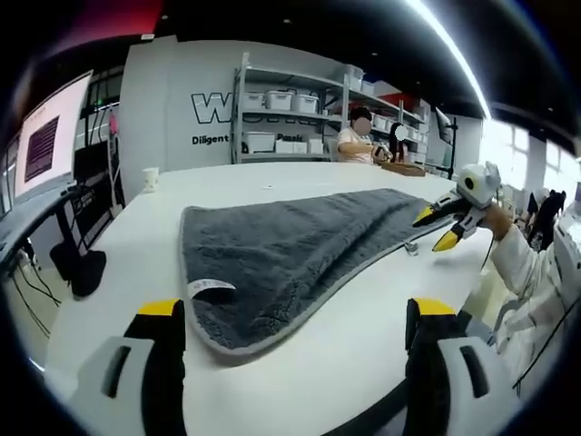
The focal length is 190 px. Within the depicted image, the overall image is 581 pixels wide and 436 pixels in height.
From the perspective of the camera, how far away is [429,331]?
2.40 inches

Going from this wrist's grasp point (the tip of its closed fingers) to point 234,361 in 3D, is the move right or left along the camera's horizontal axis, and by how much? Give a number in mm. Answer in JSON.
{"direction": "left", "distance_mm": 47}

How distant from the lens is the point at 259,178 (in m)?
0.747

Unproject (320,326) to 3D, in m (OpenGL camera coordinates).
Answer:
(0.025, -0.106, -0.164)

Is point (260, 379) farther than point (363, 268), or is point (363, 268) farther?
point (363, 268)

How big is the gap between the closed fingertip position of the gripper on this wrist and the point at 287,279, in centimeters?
9.8

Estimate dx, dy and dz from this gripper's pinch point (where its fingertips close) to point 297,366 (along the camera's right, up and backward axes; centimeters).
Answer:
(0.5, -7.3, 0.1)

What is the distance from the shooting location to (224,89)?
7.154ft

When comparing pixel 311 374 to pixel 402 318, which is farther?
pixel 402 318

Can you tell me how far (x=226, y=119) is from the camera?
2387 mm

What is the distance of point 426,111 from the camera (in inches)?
141.46

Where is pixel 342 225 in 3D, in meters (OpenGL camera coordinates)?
(0.093, -0.015, -0.361)

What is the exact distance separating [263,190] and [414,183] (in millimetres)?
853

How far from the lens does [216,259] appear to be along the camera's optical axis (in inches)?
9.52

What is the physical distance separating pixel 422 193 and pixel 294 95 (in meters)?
2.195

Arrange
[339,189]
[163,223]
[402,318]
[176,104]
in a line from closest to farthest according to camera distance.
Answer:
[402,318], [163,223], [339,189], [176,104]

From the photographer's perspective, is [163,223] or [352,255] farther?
[163,223]

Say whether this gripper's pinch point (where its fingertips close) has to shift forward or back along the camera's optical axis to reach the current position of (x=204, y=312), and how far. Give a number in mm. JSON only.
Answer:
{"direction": "forward", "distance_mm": 29}

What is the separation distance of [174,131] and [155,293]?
2.729 meters

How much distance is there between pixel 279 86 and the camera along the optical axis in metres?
2.493

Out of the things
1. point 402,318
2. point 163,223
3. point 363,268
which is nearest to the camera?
point 402,318

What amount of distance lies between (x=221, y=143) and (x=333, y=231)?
2665 millimetres

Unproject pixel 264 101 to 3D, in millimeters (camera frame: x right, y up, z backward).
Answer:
(-389, 1514, -2146)

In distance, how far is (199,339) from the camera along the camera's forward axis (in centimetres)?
13.5

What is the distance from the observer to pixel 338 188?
2.137 feet

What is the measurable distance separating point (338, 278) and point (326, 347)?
0.097 meters

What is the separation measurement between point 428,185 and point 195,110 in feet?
9.208
